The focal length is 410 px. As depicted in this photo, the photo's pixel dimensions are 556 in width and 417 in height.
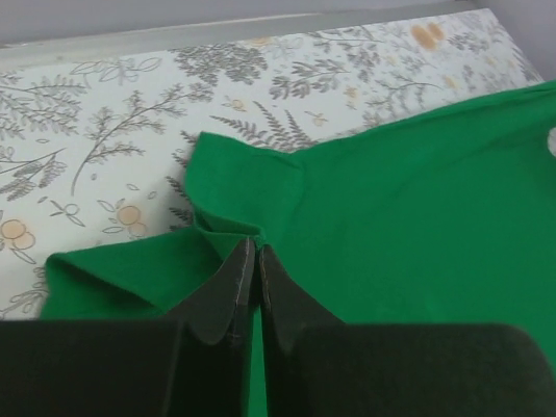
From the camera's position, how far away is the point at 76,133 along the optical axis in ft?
0.76

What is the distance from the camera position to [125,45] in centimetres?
28.2

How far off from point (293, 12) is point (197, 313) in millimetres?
385

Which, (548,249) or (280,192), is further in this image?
(548,249)

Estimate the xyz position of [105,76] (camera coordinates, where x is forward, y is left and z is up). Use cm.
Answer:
(25.6, 11.2, 8.6)

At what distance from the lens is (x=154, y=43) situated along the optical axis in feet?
0.97

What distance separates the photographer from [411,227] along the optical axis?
1.120ft

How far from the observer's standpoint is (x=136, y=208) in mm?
232

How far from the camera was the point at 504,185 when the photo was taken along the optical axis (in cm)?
43.4

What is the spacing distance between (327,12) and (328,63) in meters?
0.09

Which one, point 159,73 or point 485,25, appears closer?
point 159,73

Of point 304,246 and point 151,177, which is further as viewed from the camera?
point 304,246

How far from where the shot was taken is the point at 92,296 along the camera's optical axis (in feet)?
0.66

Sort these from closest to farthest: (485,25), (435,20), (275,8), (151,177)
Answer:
(151,177), (275,8), (435,20), (485,25)

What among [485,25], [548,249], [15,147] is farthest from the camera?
[485,25]

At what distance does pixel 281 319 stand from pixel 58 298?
0.16 m

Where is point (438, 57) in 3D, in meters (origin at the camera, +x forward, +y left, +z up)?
(0.501, -0.196, 0.184)

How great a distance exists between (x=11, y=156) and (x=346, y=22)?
0.35 meters

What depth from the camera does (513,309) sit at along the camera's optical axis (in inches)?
14.36

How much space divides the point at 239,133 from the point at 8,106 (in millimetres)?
144

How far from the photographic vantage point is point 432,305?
0.32m

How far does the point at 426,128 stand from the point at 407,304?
0.16m

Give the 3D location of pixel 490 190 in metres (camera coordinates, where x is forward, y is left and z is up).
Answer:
(0.419, -0.214, 0.018)
